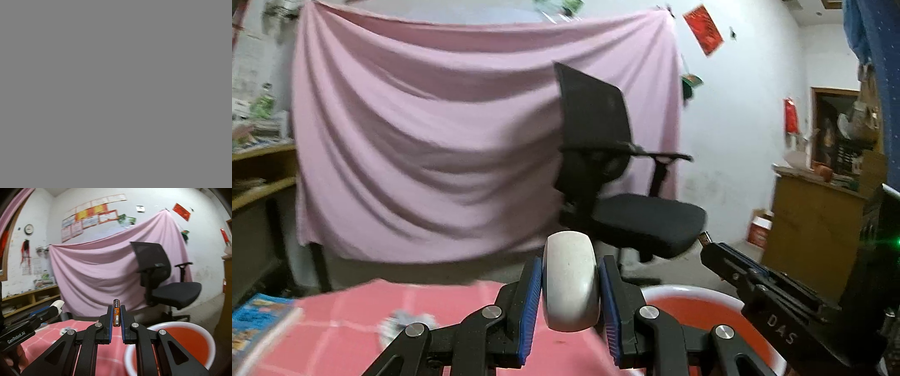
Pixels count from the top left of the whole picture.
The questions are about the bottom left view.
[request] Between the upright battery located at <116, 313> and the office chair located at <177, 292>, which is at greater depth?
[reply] The office chair is more distant.
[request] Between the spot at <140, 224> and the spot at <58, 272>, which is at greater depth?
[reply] The spot at <58, 272> is more distant.
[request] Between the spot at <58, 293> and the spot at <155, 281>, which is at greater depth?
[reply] The spot at <58, 293> is more distant.
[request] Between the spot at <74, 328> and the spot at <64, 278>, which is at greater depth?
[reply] The spot at <64, 278> is more distant.
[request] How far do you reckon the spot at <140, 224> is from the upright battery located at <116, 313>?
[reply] Around 117.2 cm.
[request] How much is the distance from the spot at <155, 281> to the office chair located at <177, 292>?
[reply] The distance is about 35.9 cm.
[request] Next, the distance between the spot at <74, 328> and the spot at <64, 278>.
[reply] Approximately 95.2 cm.
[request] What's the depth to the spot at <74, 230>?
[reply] That's 107.1 cm.
